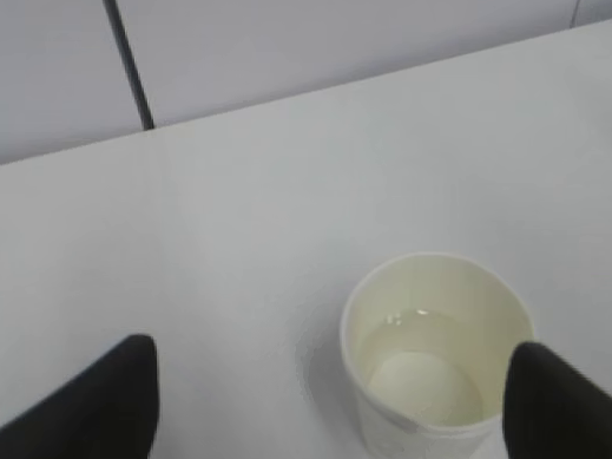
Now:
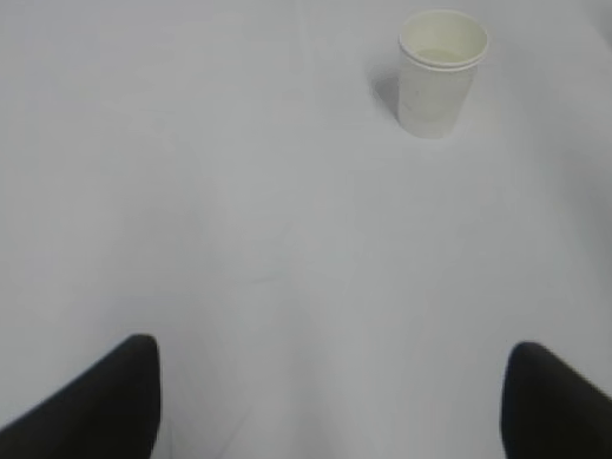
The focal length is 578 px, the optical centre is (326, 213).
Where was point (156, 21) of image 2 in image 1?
out of view
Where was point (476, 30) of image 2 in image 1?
[482, 291]
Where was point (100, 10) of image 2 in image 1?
out of view
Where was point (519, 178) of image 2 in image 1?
out of view
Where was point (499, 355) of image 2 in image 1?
out of view
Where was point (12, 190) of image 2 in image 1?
out of view
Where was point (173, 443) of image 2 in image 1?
out of view
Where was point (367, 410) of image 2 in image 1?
out of view
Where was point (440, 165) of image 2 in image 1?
out of view
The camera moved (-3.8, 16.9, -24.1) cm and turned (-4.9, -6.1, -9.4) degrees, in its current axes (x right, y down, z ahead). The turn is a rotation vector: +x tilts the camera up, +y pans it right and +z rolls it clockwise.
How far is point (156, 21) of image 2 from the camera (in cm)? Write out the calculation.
Match in image 1: out of view, so can't triangulate
Depth: about 60.0 cm
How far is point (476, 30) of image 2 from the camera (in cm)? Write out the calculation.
Match in image 1: (482, 291)
Lens distortion: small
With the camera's turn undone = (482, 291) rotated by (4.9, 6.1, 9.4) degrees = (537, 273)
Disparity in y = 273 - 30 = 243 px
Pixels from centre = 273 - 213 = 60 px
Depth = (focal length * move down - pixels from centre * move ahead) / disparity = (578 * 16.9 - 60 * (-24.1)) / 243 = (9768.2 - (-1446)) / 243 = 11214.2 / 243 = 46.1 cm
